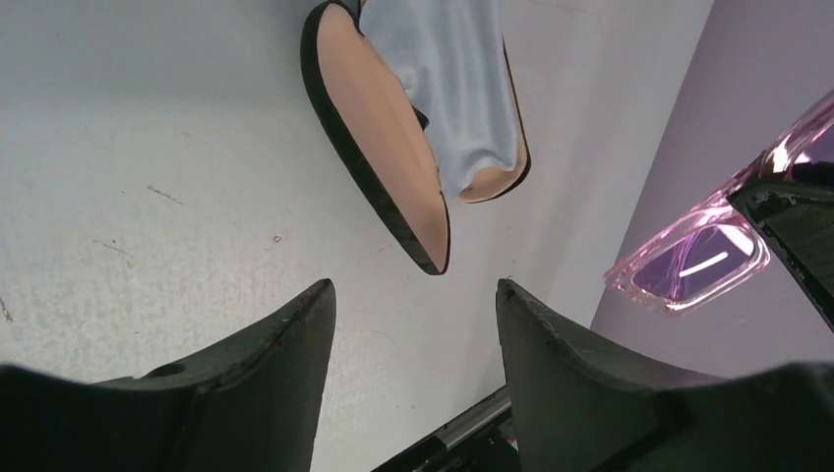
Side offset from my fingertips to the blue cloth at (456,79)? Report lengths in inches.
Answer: 1.0 in to the right, roughly.
